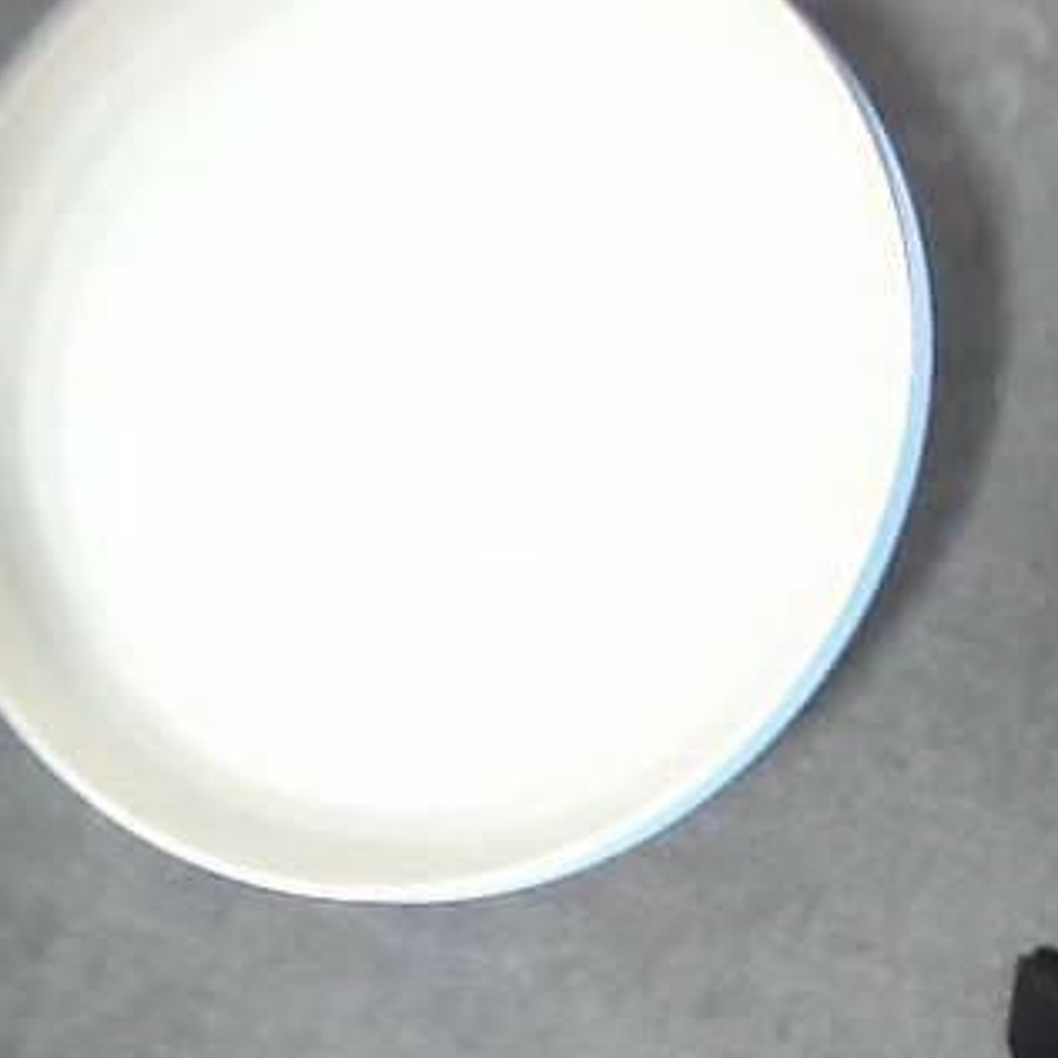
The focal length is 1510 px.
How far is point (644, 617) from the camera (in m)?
0.295
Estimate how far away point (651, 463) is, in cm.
29.8
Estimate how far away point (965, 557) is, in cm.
28.2
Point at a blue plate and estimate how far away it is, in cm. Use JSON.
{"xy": [882, 527], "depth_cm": 26.2}
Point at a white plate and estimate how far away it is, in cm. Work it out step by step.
Pixel: (413, 356)
Endpoints: (10, 721), (811, 35)
Size in pixels = √((811 − 10)² + (721 − 35)²) = 1055 px
Physical size ≈ 20.5 cm
Depth = focal length × physical size ÷ size in pixels = 1510 × 20.5 ÷ 1055 = 29.3 cm
